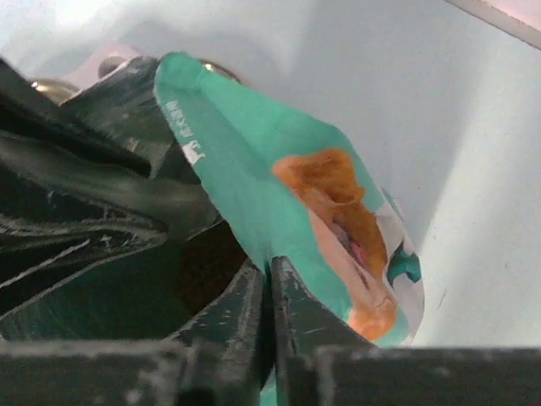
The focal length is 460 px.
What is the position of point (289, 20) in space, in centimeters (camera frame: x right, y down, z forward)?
(2.2, -20.9, 52.4)

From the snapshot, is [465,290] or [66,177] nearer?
[66,177]

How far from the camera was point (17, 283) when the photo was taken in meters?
0.150

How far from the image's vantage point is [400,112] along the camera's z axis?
52.0 centimetres

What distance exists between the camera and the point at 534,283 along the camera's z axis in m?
0.509

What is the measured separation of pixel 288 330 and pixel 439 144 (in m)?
0.482

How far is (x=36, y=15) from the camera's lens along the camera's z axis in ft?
1.665

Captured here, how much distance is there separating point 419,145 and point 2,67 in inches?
18.06

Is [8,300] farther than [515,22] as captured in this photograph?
No

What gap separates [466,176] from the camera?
517 mm

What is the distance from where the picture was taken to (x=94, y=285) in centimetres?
21.9

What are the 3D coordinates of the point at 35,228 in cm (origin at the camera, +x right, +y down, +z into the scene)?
(-6.2, 0.7, 12.0)

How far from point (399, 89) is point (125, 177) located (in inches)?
16.34

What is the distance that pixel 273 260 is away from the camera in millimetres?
134

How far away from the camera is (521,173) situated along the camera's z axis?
0.521m

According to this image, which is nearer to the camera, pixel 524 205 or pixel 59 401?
pixel 59 401

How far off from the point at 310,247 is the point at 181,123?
66 millimetres

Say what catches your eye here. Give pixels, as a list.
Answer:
- teal bag (260, 165)
